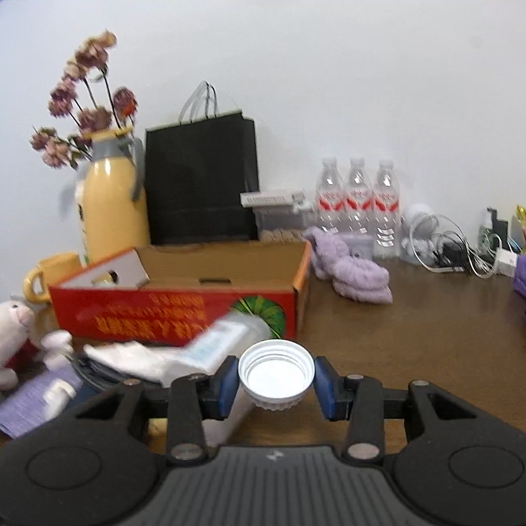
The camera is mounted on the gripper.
the white cap breadth:
3.1 cm
range the red box @ (179,312) to the purple cloth @ (33,401):
16.7 cm
which nearer the red box or the white cap:
The white cap
